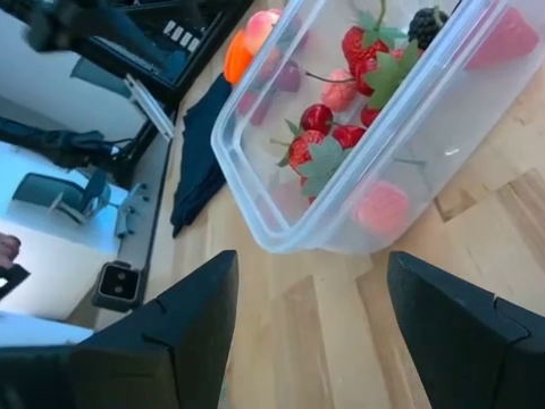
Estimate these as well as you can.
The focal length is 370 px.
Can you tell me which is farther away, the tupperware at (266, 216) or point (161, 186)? Point (161, 186)
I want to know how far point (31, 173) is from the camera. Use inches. 166 inches
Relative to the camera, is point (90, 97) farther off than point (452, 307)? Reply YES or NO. YES
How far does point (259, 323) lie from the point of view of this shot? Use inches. 10 inches
